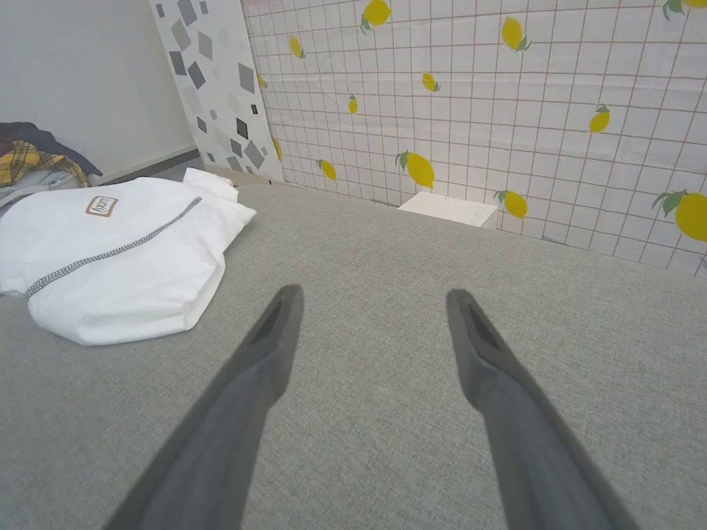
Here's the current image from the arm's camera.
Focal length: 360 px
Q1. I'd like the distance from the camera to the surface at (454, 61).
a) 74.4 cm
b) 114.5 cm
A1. a

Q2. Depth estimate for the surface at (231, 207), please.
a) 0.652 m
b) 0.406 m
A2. b

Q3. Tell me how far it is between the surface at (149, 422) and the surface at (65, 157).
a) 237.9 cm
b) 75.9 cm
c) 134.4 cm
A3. c

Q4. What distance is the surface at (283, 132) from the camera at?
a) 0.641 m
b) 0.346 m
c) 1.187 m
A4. c

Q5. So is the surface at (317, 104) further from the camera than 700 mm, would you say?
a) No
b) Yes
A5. b

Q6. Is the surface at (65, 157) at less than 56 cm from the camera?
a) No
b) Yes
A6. a

